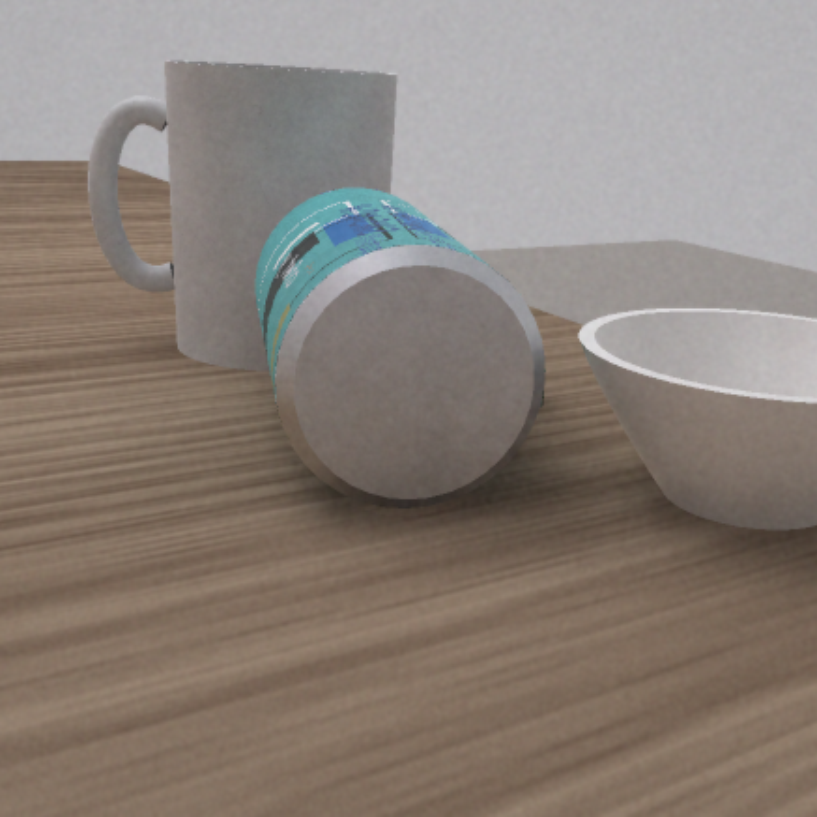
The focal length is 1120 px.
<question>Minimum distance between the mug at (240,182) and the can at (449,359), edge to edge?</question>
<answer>0.7 cm</answer>
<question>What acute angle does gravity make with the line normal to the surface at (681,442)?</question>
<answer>58 deg</answer>
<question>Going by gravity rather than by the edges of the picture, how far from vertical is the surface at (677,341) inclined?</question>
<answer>29 deg</answer>
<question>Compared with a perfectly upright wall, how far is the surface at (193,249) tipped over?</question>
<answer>2 deg</answer>
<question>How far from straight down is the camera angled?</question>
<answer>73 deg</answer>
